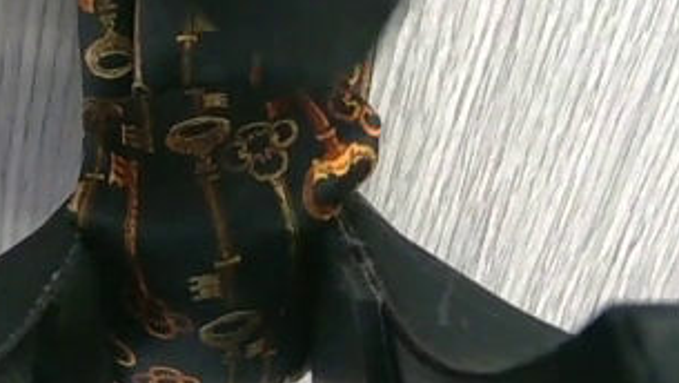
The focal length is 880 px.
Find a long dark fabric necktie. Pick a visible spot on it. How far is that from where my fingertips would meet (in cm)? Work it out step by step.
Where the fingertips would meet: at (220, 179), depth ≈ 14.9 cm
Long dark fabric necktie: at (217, 172), depth ≈ 12.3 cm
Forward = object depth - fingertip depth = 12.3 - 14.9 = -2.6 cm
Right of the fingertips ≈ 0.0 cm
Down from the fingertips ≈ -0.4 cm
Total distance = √(forward² + right² + down²) = √((-2.6)² + 0.0² + (-0.4)²) = 2.6 cm
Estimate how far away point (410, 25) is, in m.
0.15
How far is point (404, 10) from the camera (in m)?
0.15
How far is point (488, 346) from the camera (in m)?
0.07
